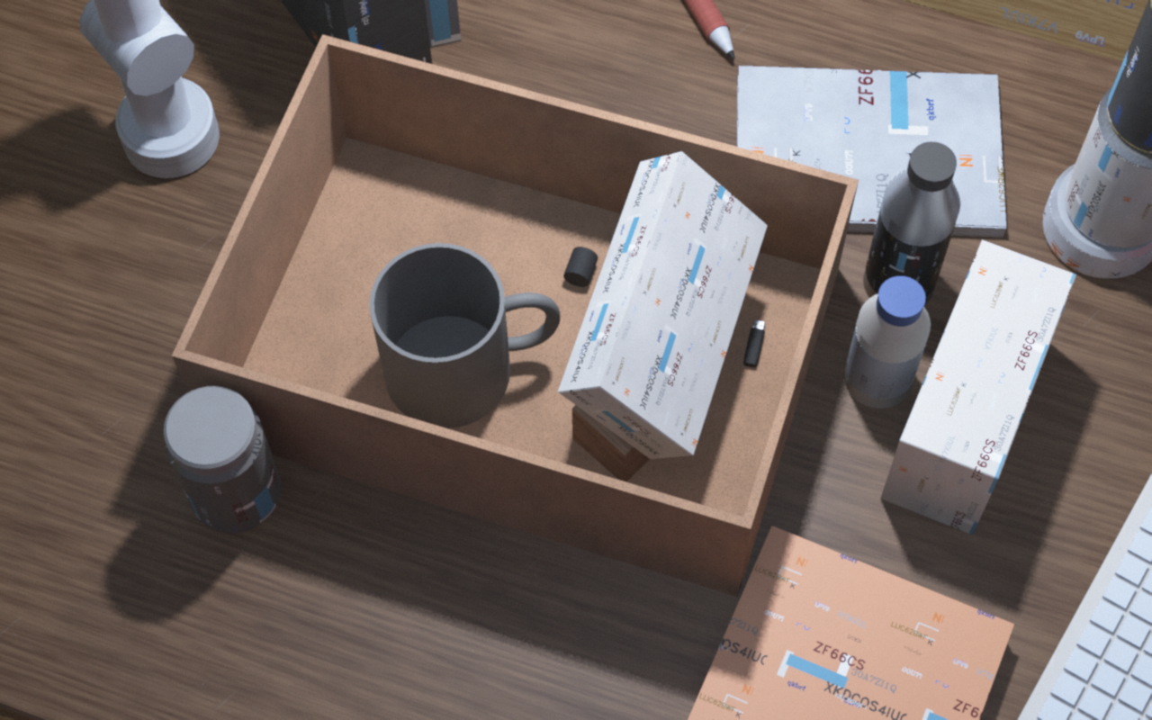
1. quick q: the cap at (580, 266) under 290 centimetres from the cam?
yes
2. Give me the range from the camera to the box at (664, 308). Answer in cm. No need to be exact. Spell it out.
one hundred twenty-seven centimetres
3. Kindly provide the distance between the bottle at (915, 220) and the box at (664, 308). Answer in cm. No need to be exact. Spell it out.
eighteen centimetres
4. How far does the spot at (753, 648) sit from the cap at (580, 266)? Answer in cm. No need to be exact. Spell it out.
thirty centimetres
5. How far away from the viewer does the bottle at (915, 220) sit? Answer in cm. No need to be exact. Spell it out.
one hundred twenty-nine centimetres
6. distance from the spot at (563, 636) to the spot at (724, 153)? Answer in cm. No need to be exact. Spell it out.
thirty-four centimetres
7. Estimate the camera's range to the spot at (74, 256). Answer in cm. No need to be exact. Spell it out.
one hundred forty-two centimetres
